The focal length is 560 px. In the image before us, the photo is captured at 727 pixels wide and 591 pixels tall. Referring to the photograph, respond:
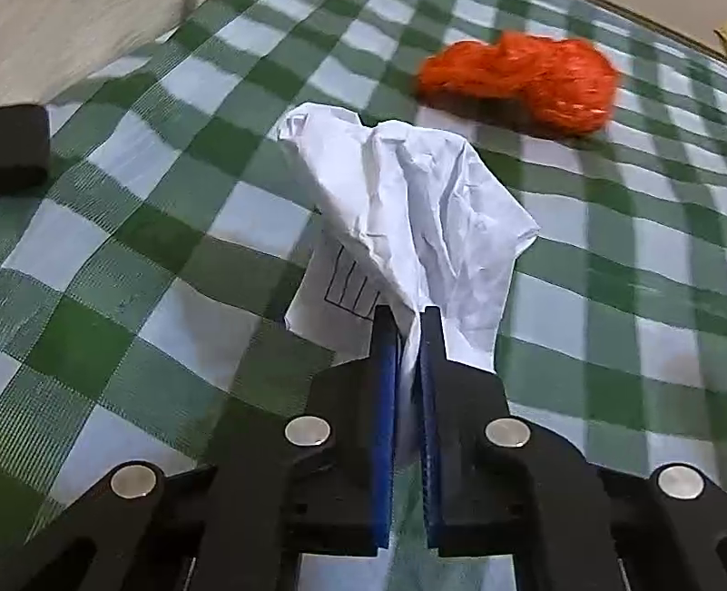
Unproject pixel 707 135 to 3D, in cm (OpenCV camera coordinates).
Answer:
(25.1, -10.7, 34.1)

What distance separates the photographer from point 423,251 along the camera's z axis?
135 millimetres

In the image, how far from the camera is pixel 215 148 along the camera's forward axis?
0.724 ft

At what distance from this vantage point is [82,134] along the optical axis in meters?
0.197

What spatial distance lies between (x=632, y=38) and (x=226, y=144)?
37.6 cm

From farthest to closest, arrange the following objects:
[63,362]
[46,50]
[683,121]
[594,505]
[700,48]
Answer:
[700,48], [683,121], [46,50], [63,362], [594,505]

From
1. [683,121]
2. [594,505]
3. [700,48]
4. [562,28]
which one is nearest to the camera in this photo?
[594,505]

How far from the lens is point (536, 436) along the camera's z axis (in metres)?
0.080

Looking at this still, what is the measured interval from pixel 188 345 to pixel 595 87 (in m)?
0.248

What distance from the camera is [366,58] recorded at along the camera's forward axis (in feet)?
0.989

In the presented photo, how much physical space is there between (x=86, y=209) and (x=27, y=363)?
62 millimetres

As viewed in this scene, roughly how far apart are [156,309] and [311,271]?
0.205 feet

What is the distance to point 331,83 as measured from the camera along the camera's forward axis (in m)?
0.276

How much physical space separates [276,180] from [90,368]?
11.0 centimetres

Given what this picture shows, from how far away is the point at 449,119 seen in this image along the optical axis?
0.288 meters

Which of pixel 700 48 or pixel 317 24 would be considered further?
pixel 700 48

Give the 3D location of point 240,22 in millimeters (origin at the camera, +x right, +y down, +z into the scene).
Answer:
(-71, -147, 277)

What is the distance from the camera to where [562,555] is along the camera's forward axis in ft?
0.195

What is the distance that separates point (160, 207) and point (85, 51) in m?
0.115

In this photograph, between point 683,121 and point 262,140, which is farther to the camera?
point 683,121

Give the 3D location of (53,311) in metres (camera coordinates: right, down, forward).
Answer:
(-0.095, 0.009, 0.153)

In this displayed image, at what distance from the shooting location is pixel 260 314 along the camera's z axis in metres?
0.184

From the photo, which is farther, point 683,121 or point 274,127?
point 683,121
